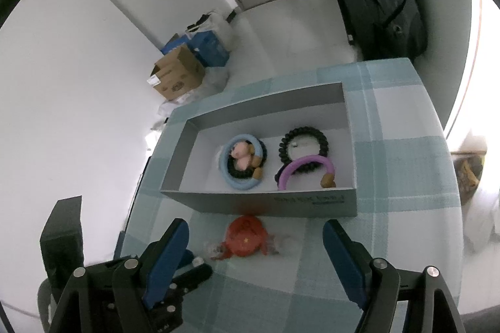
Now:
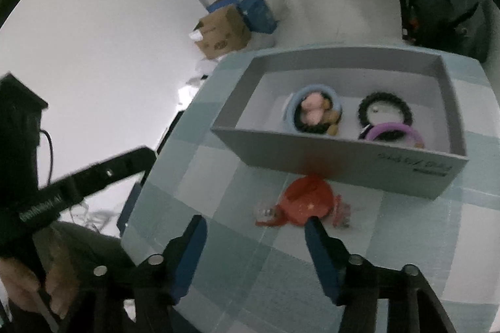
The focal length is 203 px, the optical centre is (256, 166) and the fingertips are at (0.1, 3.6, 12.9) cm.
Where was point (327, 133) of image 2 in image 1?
[253, 176]
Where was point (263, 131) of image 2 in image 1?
[197, 192]
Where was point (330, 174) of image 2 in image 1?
[257, 213]
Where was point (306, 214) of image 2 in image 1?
[245, 247]
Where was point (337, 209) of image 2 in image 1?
[265, 240]
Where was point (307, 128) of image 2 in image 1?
[238, 174]
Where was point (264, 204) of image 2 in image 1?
[211, 243]
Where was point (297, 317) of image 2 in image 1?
[255, 329]
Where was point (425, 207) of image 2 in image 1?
[348, 224]
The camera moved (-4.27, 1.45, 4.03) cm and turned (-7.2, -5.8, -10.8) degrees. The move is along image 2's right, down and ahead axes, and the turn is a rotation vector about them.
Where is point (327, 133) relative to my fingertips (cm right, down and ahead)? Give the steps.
In image 1: (253, 176)
Lens distortion: small
With the camera's turn undone = (253, 176) rotated by (7.2, 5.8, 10.8) degrees = (274, 152)
Parallax in x = 274 - 327 = -53 px
Pixels from centre = 274 - 256 = 18 px
Depth = (focal length · move right - pixels from centre · move ahead) / parallax = (203 · (-4.27) - 18 · 4.03) / (-53) = (-866.81 - 72.54) / (-53) = -939.35 / (-53) = 17.7 cm
Right of the camera ≈ 6.5 cm
Down from the camera ≈ -3.1 cm
From the fingertips = (right, down, depth) - fingertips = (6.5, -3.1, 17.7) - (0.1, 3.6, 12.9) = (6.4, -6.7, 4.8) cm
Between the fingers? no
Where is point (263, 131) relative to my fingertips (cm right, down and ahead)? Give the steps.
In image 1: (197, 192)
Lens distortion: too large to triangulate
Depth ≈ 13.1 cm
Right of the camera = (x - centre x) · depth / focal length = (263 - 256) · 13.1 / 203 = 0.5 cm
Down from the camera = (y - centre y) · depth / focal length = (131 - 166) · 13.1 / 203 = -2.3 cm
From the fingertips = (right, down, depth) - fingertips = (0.5, -2.3, 13.1) - (0.1, 3.6, 12.9) = (0.4, -5.9, 0.2) cm
Between the fingers? no
